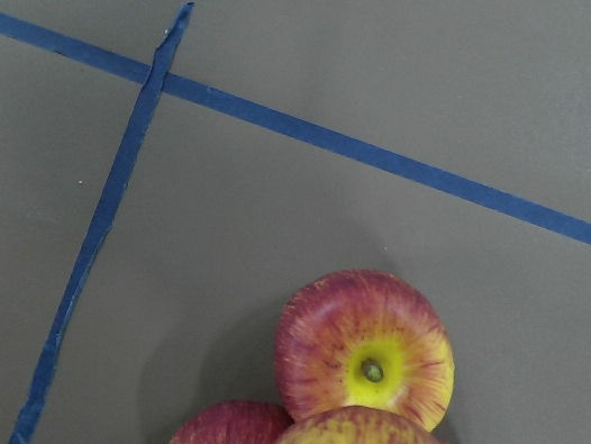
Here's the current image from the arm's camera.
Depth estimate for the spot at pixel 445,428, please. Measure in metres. about 0.241 m
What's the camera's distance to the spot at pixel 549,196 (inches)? about 9.8 in
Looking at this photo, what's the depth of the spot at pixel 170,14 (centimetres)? about 25.5 cm
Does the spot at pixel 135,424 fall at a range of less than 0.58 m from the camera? yes
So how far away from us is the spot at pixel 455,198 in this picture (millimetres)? about 249 mm
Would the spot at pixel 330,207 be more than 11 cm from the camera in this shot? yes
